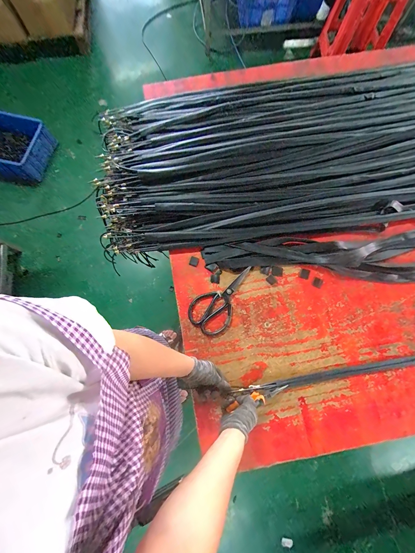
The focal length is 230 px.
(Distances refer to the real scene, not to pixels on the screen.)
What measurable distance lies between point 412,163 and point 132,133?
35.16 inches

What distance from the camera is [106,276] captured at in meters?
1.389

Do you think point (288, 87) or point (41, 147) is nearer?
point (288, 87)

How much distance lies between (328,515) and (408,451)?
513mm

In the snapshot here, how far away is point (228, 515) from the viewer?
1.185m

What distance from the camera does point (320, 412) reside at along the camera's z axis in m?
0.576

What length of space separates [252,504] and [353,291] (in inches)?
49.63

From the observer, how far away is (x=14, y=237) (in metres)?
1.508

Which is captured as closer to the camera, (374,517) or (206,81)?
(206,81)

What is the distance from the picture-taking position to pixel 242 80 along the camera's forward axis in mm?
928

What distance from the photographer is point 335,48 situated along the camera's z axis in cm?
178.6

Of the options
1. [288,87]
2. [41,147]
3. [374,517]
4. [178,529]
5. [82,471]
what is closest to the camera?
[82,471]

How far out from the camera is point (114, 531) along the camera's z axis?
0.222m

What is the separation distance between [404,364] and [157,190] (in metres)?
0.814

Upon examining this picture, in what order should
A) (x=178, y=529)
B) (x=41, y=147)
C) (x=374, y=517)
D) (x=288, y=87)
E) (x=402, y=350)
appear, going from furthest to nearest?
(x=41, y=147), (x=374, y=517), (x=288, y=87), (x=402, y=350), (x=178, y=529)

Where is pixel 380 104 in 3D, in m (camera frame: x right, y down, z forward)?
(0.593, -0.591, 0.795)

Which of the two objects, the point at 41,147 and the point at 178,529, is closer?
the point at 178,529

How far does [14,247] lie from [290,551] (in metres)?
2.259

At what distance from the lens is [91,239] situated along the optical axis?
1570 mm

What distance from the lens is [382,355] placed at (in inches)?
23.84

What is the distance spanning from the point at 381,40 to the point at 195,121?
210.1 cm

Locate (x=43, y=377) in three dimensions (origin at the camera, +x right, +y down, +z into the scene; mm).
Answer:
(-142, 88, 201)

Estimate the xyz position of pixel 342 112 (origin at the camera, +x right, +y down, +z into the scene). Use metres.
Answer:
(0.457, -0.556, 0.785)
